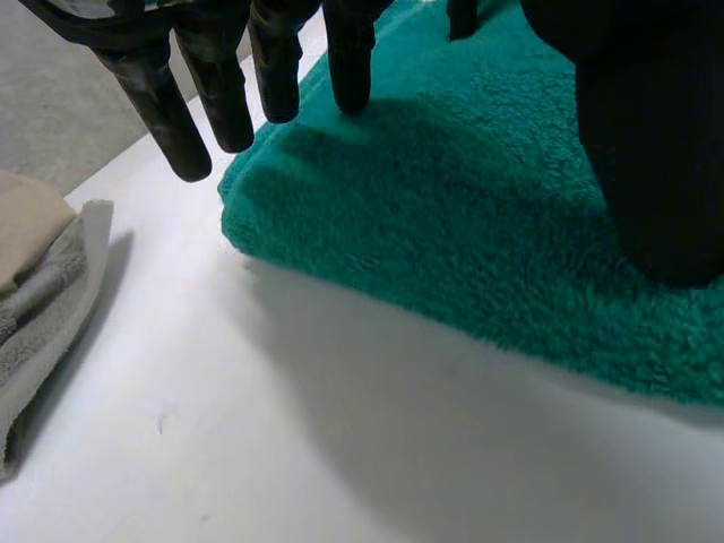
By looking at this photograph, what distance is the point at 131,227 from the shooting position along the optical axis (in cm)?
32.9

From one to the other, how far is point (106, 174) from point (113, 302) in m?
0.35

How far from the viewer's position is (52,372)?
21.8cm

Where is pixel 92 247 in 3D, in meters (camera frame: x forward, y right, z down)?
(0.266, -0.164, -0.017)

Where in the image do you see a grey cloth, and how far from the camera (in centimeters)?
(46,294), 27.6 centimeters

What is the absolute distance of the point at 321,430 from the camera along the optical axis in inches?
5.41

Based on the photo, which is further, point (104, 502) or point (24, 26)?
point (24, 26)

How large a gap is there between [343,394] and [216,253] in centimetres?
13.0

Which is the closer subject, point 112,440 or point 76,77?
point 112,440

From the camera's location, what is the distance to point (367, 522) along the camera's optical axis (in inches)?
4.53

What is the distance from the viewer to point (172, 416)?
16.6 cm

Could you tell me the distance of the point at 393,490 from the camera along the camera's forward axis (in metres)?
0.12

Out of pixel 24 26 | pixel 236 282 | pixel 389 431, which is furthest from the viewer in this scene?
pixel 24 26

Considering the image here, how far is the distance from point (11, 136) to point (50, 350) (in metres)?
0.44

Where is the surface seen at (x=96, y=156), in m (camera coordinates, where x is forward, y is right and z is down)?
(0.567, -0.343, -0.153)

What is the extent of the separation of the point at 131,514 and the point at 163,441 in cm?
2.4

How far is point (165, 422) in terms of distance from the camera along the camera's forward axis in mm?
165

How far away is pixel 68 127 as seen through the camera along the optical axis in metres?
0.54
